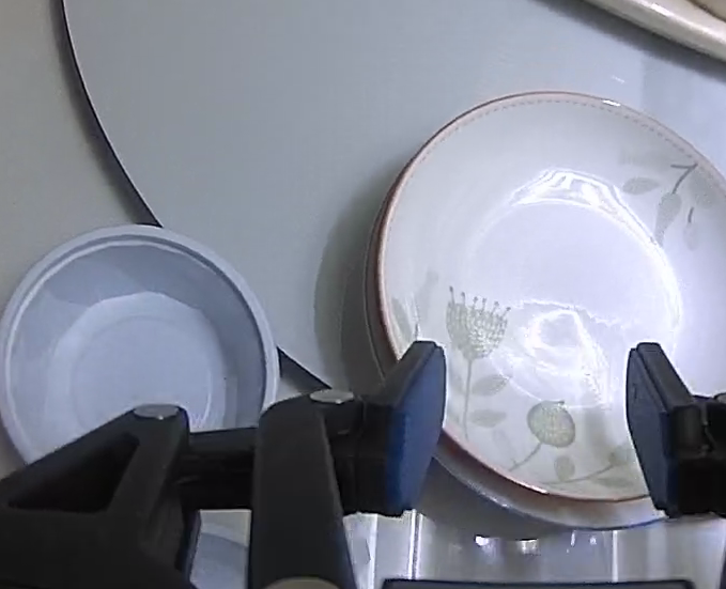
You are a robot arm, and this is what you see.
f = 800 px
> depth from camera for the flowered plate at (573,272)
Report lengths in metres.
Close to 0.359 m.
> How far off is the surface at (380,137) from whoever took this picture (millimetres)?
That's 395 mm.
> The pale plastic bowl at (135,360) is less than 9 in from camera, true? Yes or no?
no
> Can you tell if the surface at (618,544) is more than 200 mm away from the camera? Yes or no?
yes
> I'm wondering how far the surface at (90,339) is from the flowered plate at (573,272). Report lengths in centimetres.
Just about 22.7 cm.
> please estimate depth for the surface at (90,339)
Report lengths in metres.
That's 0.361 m.
